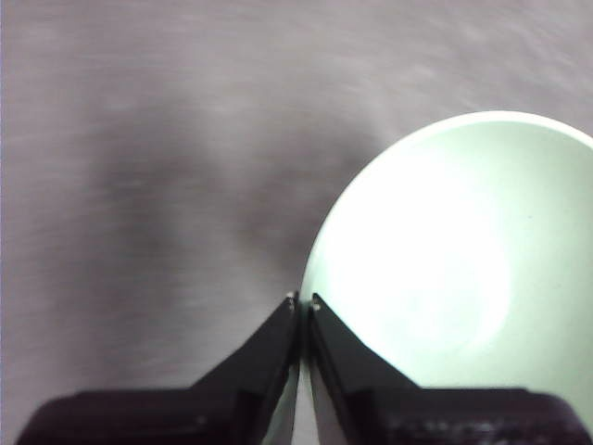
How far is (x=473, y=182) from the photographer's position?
16.5cm

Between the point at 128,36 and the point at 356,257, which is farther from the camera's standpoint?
the point at 128,36

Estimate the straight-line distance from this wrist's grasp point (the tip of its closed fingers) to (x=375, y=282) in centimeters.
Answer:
4.9

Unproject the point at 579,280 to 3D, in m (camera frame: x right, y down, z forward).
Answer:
(0.109, 0.023, 0.167)

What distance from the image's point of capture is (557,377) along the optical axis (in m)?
0.167

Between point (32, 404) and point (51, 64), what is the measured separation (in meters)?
0.233

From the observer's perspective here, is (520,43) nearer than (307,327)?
No

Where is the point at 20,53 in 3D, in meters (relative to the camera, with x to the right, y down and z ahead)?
(-0.207, -0.124, 0.308)

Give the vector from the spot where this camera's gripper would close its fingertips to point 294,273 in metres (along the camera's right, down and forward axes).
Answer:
(-0.006, 0.009, 0.167)

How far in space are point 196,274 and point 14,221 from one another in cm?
12.0

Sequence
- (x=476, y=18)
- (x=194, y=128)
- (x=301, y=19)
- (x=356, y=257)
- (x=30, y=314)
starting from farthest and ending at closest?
(x=476, y=18), (x=301, y=19), (x=194, y=128), (x=30, y=314), (x=356, y=257)

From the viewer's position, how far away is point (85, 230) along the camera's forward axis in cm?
27.9

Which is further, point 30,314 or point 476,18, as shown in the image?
point 476,18

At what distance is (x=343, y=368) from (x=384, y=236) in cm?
9.0

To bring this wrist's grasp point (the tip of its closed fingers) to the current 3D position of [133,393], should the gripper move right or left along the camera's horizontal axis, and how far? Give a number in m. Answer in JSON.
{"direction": "left", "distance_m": 0.023}

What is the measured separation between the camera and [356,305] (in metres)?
0.169

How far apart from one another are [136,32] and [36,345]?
239 millimetres

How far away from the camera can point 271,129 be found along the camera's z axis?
1.091 ft

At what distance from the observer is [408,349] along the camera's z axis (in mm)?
177

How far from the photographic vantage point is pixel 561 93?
0.415 metres

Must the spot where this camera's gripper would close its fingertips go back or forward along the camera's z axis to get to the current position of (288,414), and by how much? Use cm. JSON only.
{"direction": "back", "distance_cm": 2.6}

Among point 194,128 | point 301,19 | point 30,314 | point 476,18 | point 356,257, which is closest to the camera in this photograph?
point 356,257

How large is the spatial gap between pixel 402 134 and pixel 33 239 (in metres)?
0.285

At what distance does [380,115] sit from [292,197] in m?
0.112

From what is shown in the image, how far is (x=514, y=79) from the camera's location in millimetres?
407

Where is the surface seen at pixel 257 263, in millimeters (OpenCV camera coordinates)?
(-32, 29, 296)

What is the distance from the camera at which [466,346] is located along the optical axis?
181 millimetres
